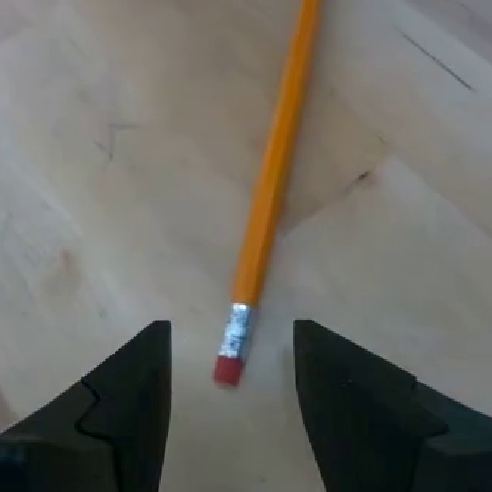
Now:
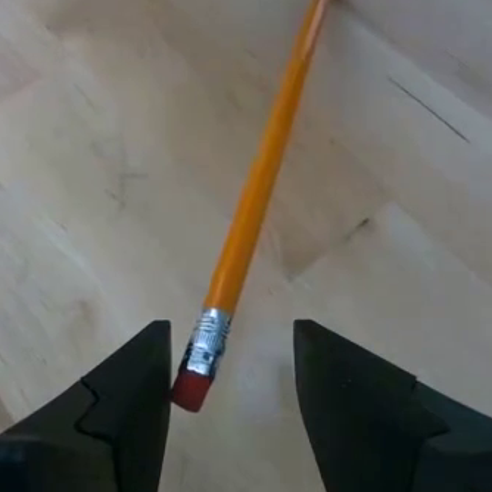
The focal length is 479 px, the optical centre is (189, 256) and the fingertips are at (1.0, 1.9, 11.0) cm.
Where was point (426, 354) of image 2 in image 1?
[426, 312]
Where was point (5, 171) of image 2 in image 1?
out of view
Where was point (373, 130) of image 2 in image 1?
[376, 80]
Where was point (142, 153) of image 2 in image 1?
[134, 104]
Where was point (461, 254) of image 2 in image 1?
[465, 208]
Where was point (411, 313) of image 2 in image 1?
[412, 269]
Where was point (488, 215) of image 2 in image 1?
out of view
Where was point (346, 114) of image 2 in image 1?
[349, 64]
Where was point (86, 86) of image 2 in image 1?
[77, 35]
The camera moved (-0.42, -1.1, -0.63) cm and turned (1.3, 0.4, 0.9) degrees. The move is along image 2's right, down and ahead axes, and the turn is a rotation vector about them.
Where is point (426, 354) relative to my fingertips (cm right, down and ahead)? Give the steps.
Match in image 1: (426, 312)
Lens distortion: small
With the camera's turn undone = (426, 312) rotated by (-1.3, -0.4, -0.9) degrees = (423, 319)
Shift in y = 319 - 354 = -35 px
Pixels from centre = 319 - 256 = 63 px
Depth = (focal length * move down - pixels from centre * move ahead) / shift = (479 * (-1.1) - 63 * (-0.63)) / (-35) = (-526.9 - (-39.69)) / (-35) = -487.21 / (-35) = 13.9 cm
Right of the camera = (x - centre x) * depth / focal length = (426 - 189) * 13.9 / 479 = 6.9 cm
Down from the camera = (y - centre y) * depth / focal length = (354 - 256) * 13.9 / 479 = 2.8 cm
Offset = (right, down, depth) - fingertips = (6.9, 2.8, 13.9) - (1.0, 1.9, 11.0) = (5.9, 0.9, 2.9) cm
Would the fingertips close on that exact spot? no
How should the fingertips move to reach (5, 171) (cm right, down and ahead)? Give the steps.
Match in image 1: out of view, so can't triangulate
Depth: about 16.7 cm
Right of the camera = (x - centre x) * depth / focal length = (5 - 189) * 16.7 / 479 = -6.4 cm
Down from the camera = (y - centre y) * depth / focal length = (171 - 256) * 16.7 / 479 = -3.0 cm
Offset = (right, down, depth) - fingertips = (-6.4, -3.0, 16.7) - (1.0, 1.9, 11.0) = (-7.4, -4.9, 5.7) cm
Would the fingertips close on that exact spot? no
